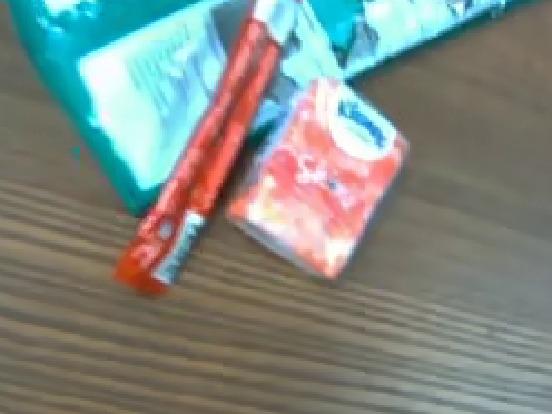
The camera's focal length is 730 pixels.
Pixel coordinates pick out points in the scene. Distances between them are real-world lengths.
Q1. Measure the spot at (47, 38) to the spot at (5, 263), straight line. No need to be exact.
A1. 9 cm

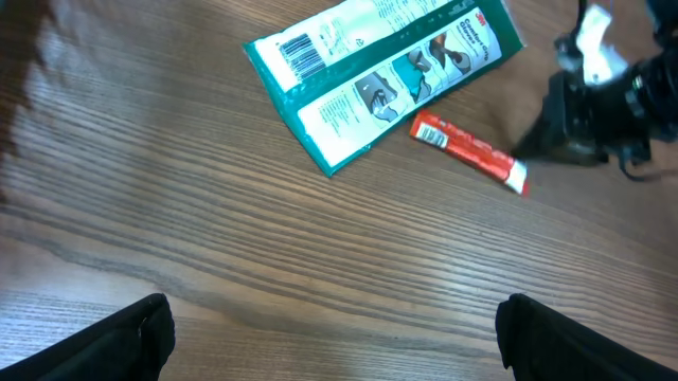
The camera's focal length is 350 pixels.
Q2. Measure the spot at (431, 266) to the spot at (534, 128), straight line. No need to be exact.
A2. 18 cm

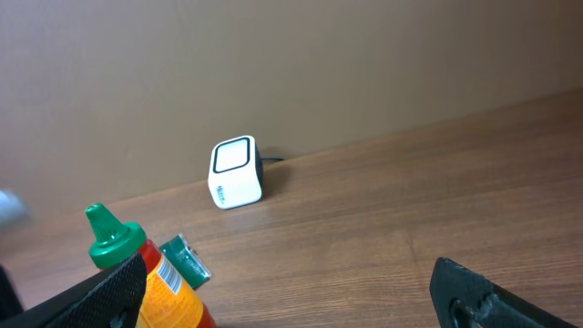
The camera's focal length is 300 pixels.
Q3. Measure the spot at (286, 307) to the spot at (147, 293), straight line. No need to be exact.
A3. 14 cm

